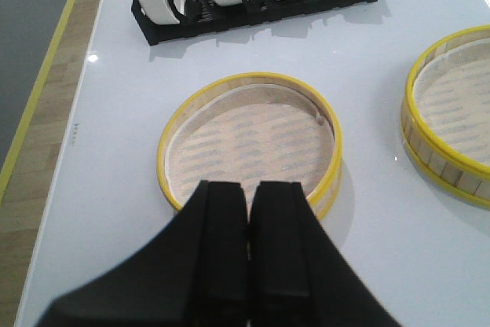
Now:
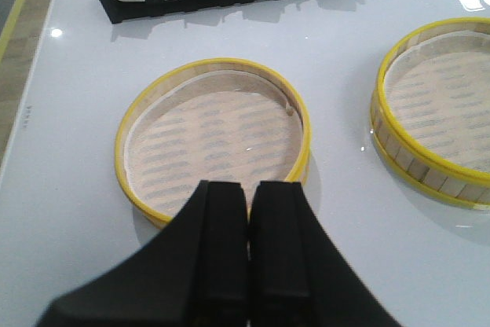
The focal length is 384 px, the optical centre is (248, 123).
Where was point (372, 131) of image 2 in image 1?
[404, 138]
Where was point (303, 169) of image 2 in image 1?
[335, 175]
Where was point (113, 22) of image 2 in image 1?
[151, 44]
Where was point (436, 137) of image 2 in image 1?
[468, 142]
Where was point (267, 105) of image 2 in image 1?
[298, 116]
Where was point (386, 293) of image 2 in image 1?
[424, 297]
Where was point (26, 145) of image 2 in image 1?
[74, 159]
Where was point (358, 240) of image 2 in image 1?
[393, 245]
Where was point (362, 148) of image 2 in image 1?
[394, 156]
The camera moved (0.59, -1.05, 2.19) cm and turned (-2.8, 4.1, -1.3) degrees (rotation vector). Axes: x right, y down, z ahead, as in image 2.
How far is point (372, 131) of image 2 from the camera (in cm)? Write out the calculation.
In image 1: (404, 138)
Lens distortion: small
Without the rotation = (404, 138) rotated by (2.8, -4.1, 1.3) degrees = (373, 122)
Disparity in y = 122 - 131 = -9 px, too small to triangulate
Depth ≈ 46.4 cm
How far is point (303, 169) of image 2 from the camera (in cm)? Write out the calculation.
In image 1: (335, 175)
Lens distortion: small
Without the rotation = (335, 175) rotated by (2.8, -4.1, 1.3) degrees = (305, 157)
Disparity in y = 157 - 169 = -12 px
Pixels from centre = 157 - 123 = 34 px
Depth = (focal length * move down - pixels from centre * move ahead) / disparity = (384 * (-1.05) - 34 * 2.19) / (-12) = (-403.2 - 74.46) / (-12) = -477.66 / (-12) = 39.8 cm
